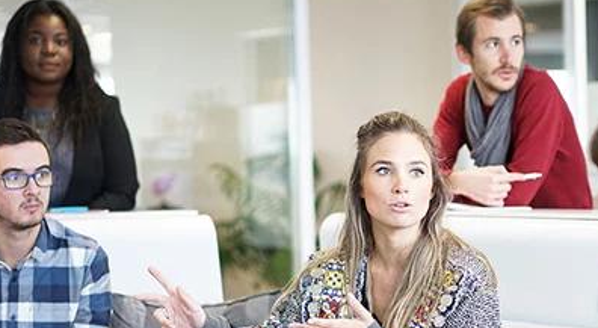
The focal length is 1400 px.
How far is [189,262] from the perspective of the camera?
3788 mm

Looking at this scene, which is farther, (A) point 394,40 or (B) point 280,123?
(A) point 394,40

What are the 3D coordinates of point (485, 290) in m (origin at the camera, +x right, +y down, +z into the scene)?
(0.36, 0.24, 2.66)

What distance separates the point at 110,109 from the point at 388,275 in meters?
1.93

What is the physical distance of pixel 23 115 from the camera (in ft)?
14.4

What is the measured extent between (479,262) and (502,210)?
0.48 m

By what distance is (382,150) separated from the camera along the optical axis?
2841 millimetres

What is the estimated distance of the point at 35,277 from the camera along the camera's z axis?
3.24 metres

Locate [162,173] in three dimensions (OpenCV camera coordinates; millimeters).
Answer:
(-530, 36, 5470)

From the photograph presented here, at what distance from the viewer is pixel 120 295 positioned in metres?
3.43

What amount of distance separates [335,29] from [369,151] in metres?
5.77

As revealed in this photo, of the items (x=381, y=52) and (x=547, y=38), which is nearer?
(x=547, y=38)

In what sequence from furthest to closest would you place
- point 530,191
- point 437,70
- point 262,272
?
point 437,70 → point 262,272 → point 530,191

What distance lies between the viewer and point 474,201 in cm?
341

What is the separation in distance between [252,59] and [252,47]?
0.16 feet

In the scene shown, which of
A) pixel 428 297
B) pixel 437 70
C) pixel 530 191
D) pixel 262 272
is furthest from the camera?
pixel 437 70

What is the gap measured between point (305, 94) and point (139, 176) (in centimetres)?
83

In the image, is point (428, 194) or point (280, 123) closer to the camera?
point (428, 194)

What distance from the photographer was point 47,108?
441cm

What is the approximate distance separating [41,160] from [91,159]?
3.81ft

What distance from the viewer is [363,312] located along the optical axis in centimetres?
245

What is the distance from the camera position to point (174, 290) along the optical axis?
104 inches

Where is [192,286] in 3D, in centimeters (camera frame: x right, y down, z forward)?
(-29, 33, 380)
